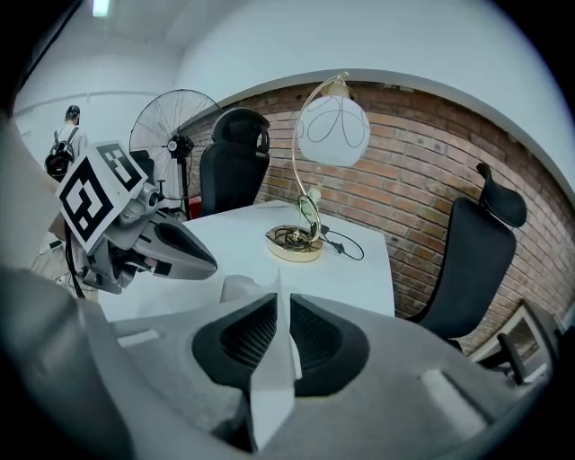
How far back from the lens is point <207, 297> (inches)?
7.4 inches.
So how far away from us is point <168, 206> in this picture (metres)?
2.091 metres.
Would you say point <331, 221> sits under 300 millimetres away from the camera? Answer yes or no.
No.
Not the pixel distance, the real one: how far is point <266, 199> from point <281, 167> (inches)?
9.7 inches.
